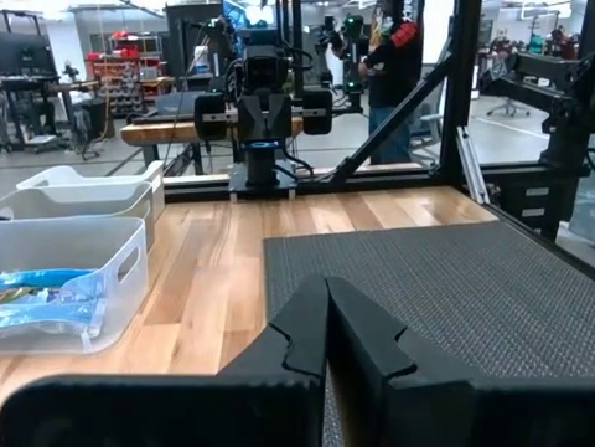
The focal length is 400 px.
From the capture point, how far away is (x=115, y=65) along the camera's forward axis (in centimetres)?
468.5

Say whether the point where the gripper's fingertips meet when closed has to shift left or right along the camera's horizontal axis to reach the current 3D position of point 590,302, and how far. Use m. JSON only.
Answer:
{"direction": "right", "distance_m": 0.298}

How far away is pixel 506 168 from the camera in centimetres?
81.8

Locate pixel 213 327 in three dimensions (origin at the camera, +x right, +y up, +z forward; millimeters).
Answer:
(-84, -103, 399)

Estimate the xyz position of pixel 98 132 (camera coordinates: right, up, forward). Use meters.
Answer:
(-2.449, 1.121, 4.903)

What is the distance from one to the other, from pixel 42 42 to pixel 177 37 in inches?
96.48

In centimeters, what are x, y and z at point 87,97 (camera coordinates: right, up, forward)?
(-253.0, 151.4, 479.1)

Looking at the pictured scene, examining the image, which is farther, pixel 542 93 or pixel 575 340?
pixel 542 93

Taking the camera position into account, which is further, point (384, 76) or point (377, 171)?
point (384, 76)

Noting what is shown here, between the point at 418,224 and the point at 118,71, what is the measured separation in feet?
16.494

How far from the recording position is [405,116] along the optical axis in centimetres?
73.7

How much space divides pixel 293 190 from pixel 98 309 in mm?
455

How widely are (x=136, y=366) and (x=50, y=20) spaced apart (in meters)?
5.663

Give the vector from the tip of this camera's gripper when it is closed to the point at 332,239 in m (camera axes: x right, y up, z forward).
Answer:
(0.042, -0.002, 0.472)

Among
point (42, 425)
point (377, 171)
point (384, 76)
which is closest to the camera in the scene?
point (42, 425)

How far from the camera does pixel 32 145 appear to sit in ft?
16.242

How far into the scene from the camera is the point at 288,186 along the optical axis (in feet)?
2.463

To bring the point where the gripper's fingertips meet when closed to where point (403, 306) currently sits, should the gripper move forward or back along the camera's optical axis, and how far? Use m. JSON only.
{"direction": "forward", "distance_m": 0.313}

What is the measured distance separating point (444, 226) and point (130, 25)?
5.190 m

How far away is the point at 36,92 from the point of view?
482.6cm

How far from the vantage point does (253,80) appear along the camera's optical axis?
0.560 meters

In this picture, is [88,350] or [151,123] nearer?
[88,350]

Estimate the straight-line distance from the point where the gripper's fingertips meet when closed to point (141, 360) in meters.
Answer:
0.305

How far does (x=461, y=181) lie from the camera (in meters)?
0.778

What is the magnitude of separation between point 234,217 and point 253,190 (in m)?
0.090

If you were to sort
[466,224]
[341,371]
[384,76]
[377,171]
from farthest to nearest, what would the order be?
[384,76]
[377,171]
[466,224]
[341,371]

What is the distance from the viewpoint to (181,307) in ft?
1.423
